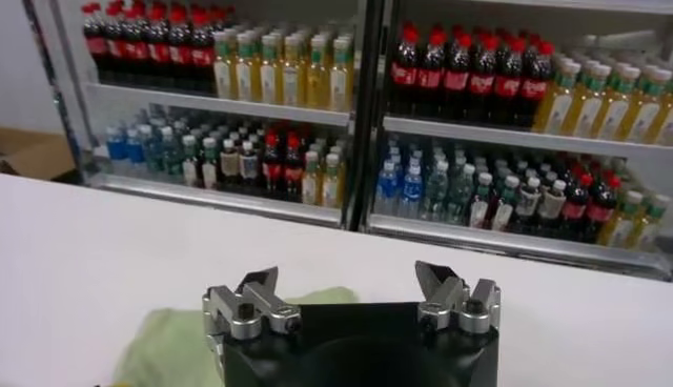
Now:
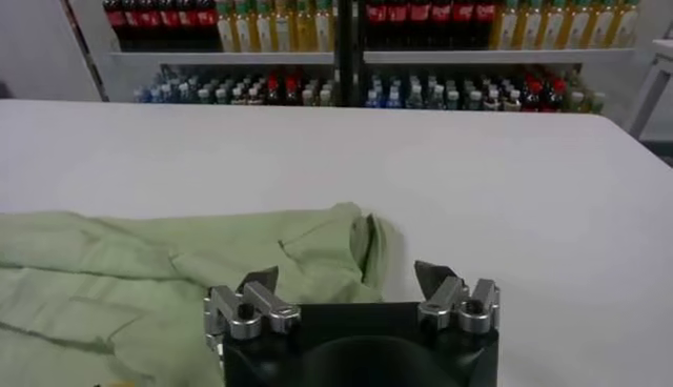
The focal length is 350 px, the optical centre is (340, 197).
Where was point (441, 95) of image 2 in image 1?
[470, 176]
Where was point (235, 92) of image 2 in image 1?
[226, 143]
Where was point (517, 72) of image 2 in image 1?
[558, 156]
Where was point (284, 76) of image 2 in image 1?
[286, 130]
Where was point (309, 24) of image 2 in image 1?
[323, 78]
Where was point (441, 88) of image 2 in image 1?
[471, 169]
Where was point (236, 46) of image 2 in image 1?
[233, 93]
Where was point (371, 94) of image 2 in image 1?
[388, 165]
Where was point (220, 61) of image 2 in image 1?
[214, 107]
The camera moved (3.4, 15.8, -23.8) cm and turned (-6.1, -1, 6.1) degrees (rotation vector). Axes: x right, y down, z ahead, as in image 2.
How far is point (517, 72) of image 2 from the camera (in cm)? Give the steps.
In image 1: (558, 156)
Lens distortion: small
With the camera's turn undone = (558, 156) rotated by (6.1, 1, -6.1) degrees = (564, 93)
Parallax in x = 564 - 517 = 47 px
Pixels from centre = 564 - 340 = 224 px
Depth = (focal length * move right - pixels from centre * move ahead) / parallax = (350 * 3.4 - 224 * (-23.8)) / 47 = (1190 - (-5331.2)) / 47 = 6521.2 / 47 = 138.7 cm
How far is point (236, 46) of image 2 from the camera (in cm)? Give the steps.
In image 1: (233, 93)
Lens distortion: small
With the camera's turn undone = (233, 93) rotated by (6.1, 1, -6.1) degrees = (223, 64)
Parallax in y = 64 - 46 = 18 px
Pixels from centre = 64 - 197 = -133 px
Depth = (focal length * move down - pixels from centre * move ahead) / parallax = (350 * 15.8 - (-133) * (-23.8)) / 18 = (5530 - 3165.4) / 18 = 2364.6 / 18 = 131.4 cm
